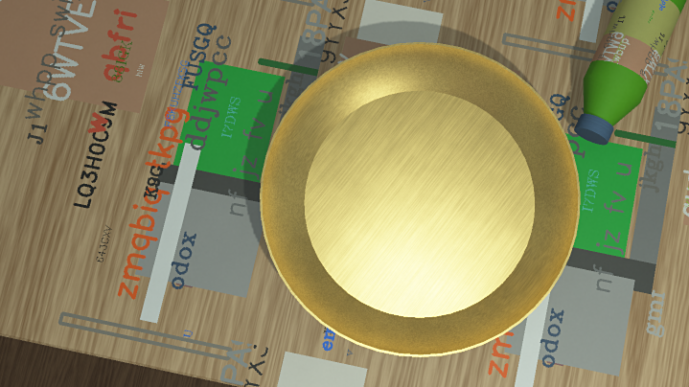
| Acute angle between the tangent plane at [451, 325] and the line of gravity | 51° |
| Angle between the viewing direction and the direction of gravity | 11° |
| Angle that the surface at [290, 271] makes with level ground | 49° |
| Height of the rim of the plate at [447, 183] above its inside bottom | 3.1 centimetres |
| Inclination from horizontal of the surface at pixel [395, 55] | 51° |
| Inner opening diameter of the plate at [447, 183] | 25.6 centimetres |
